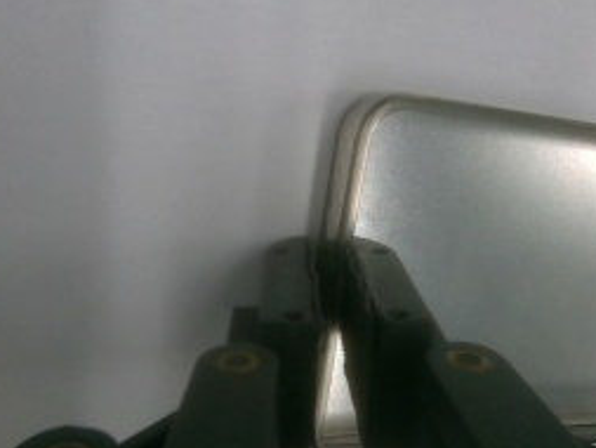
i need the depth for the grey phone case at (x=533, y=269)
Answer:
10.9 centimetres
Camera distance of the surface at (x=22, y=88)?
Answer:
7.8 centimetres
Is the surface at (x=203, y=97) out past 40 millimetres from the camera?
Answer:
yep
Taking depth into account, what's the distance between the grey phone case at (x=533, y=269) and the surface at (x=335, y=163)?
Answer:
5.2 centimetres
